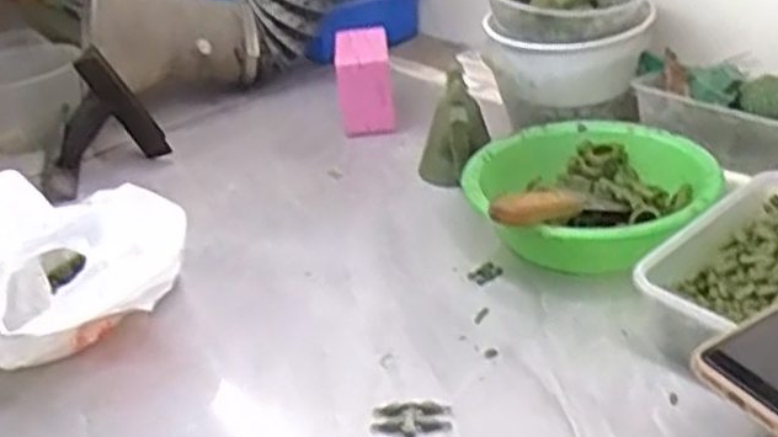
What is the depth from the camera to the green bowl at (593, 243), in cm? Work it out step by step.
Edge pixels: (461, 187), (725, 187)
Real size across the view ≈ 22.1 cm
Size in the image = 725 − 461 = 264 px
Focal length ≈ 930 px
Distance from the camera = focal length × real size ÷ size in the image = 930 × 22.1 ÷ 264 = 77.9 cm
